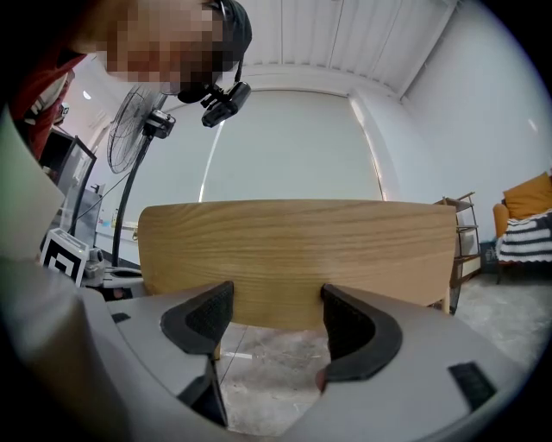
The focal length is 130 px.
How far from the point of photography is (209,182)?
1.110 meters

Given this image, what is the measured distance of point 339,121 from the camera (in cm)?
134.5

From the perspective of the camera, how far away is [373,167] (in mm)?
1201

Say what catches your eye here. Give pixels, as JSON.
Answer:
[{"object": "panel", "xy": [297, 258]}]

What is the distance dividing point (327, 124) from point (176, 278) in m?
1.841

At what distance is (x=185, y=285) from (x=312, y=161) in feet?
4.317

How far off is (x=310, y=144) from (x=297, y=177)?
0.444 m

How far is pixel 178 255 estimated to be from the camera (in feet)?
0.344

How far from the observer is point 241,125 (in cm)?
128.1

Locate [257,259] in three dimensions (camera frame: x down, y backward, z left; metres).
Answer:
(0.030, -0.098, 0.019)

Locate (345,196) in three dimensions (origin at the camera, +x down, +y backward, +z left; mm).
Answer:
(-224, -1112, -584)

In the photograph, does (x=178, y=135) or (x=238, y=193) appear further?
(x=178, y=135)

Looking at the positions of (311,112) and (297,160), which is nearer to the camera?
(297,160)

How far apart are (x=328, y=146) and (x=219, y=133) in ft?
4.063

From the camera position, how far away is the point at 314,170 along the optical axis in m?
1.157

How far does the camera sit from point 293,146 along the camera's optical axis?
3.986 ft

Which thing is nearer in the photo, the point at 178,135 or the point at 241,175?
the point at 241,175

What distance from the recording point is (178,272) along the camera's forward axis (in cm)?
10.4
